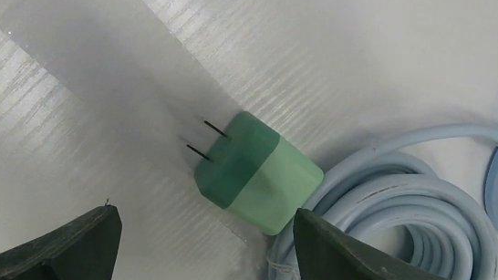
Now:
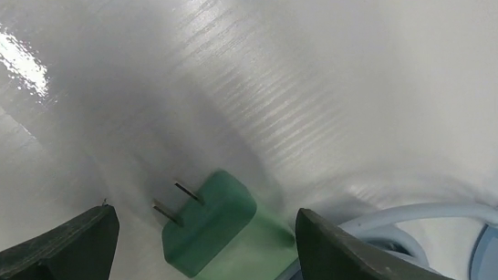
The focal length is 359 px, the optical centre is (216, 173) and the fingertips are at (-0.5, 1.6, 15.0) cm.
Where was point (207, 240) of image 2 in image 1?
[237, 170]
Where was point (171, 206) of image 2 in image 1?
[202, 144]
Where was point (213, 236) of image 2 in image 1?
[243, 166]
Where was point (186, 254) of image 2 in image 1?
[218, 186]
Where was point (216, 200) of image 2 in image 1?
[241, 137]
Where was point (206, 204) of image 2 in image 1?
[233, 141]
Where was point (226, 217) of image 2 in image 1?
[251, 152]
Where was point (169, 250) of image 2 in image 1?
[202, 184]
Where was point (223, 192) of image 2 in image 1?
[246, 131]
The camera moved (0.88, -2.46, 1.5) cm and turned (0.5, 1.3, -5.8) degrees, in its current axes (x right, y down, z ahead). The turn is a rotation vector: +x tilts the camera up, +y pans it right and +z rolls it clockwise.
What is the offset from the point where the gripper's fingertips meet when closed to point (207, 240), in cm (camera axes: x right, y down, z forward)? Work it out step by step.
Same point in image 1: (237, 170)
Lens distortion: small
Corrected for the turn = (237, 170) rotated by (-0.5, -1.3, 5.8) degrees = (229, 175)
Parallax in y = 175 − 240 = -65 px
Pixels from centre = 175 − 173 = 2 px
Depth = (focal length × move down − pixels from centre × move ahead) / parallax = (359 × (-2.46) − 2 × 1.5) / (-65) = (-883.14 − 3) / (-65) = -886.14 / (-65) = 13.6 cm
Right of the camera = (x − centre x) × depth / focal length = (207 − 216) × 13.6 / 359 = -0.3 cm
Down from the camera = (y − centre y) × depth / focal length = (240 − 173) × 13.6 / 359 = 2.5 cm
From the fingertips = (right, down, depth) − fingertips = (-0.3, 2.5, 13.6) − (-0.5, 1.6, 15.0) = (0.2, 0.9, -1.4) cm
Between the fingers? yes
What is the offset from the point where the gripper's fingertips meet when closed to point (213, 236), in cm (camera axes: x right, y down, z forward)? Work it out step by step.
Same point in image 1: (243, 166)
Lens distortion: small
Corrected for the turn = (243, 166) rotated by (-0.5, -1.3, 5.8) degrees = (235, 171)
Parallax in y = 171 − 236 = -65 px
Pixels from centre = 171 − 173 = -2 px
Depth = (focal length × move down − pixels from centre × move ahead) / parallax = (359 × (-2.46) − (-2) × 1.5) / (-65) = (-883.14 − (-3)) / (-65) = -880.14 / (-65) = 13.5 cm
Right of the camera = (x − centre x) × depth / focal length = (213 − 216) × 13.5 / 359 = -0.1 cm
Down from the camera = (y − centre y) × depth / focal length = (236 − 173) × 13.5 / 359 = 2.4 cm
From the fingertips = (right, down, depth) − fingertips = (-0.1, 2.4, 13.5) − (-0.5, 1.6, 15.0) = (0.4, 0.8, -1.5) cm
Between the fingers? yes
